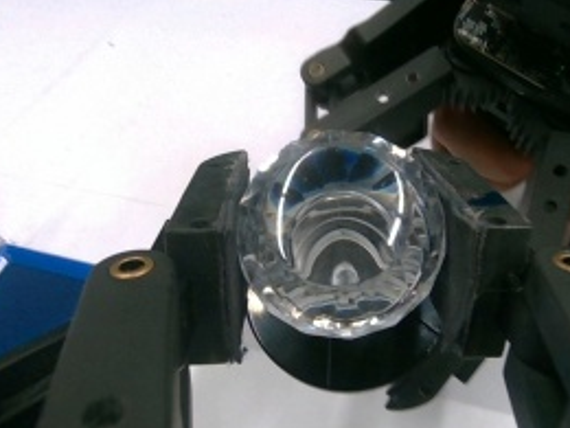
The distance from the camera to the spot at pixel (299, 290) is 8.6 centimeters.
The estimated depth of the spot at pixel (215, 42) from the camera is 39.0 centimeters.
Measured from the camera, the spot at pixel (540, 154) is 12.8 centimeters away.
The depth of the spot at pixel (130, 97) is 34.4 centimeters.
